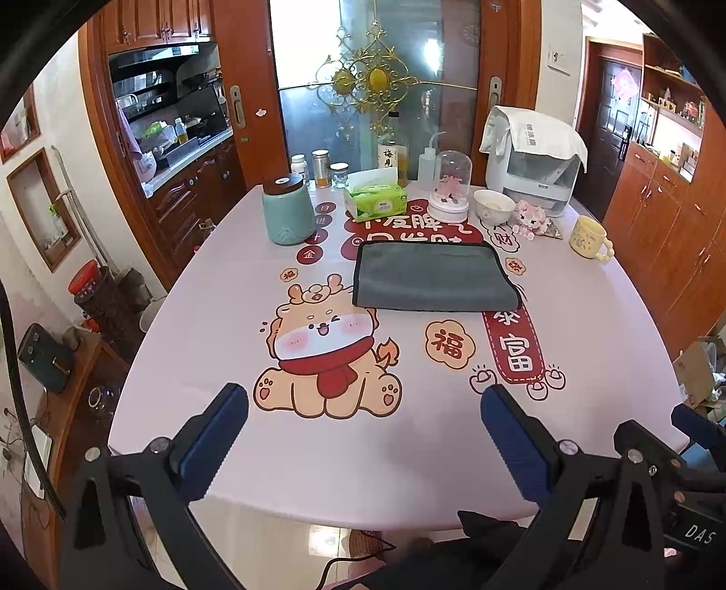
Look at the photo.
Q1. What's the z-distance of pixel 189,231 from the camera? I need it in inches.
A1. About 56.6 in

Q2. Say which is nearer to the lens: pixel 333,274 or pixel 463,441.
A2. Pixel 463,441

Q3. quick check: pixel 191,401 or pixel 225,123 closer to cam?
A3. Pixel 191,401

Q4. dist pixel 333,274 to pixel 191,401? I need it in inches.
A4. About 13.4 in

